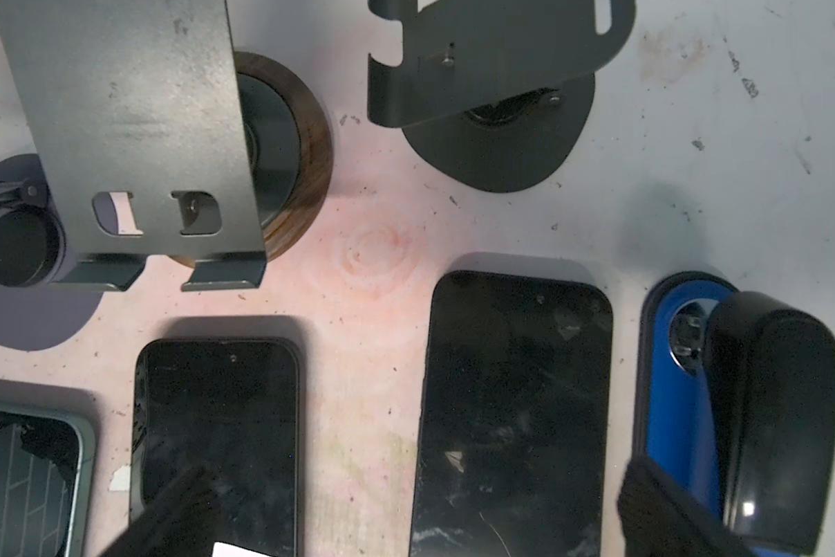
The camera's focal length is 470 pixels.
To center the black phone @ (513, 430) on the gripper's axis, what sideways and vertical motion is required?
Move the gripper 4.2 centimetres to the right and 6.5 centimetres down.
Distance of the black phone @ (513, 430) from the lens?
Roughly 18.4 centimetres.
